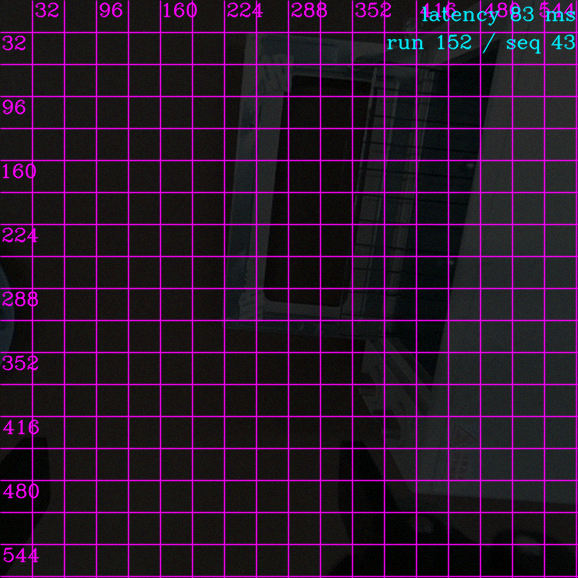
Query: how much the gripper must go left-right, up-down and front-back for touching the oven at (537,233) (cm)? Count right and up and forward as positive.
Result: (+20.8, +5.7, +17.6)
